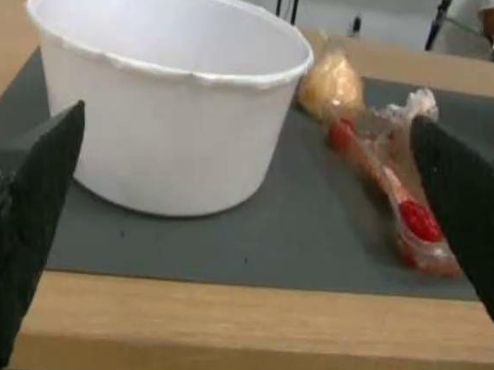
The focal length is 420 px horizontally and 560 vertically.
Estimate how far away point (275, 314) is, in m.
0.266
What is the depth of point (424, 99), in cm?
52.6
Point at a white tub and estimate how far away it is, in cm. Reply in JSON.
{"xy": [171, 128], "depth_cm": 27.9}
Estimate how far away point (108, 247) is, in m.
0.284
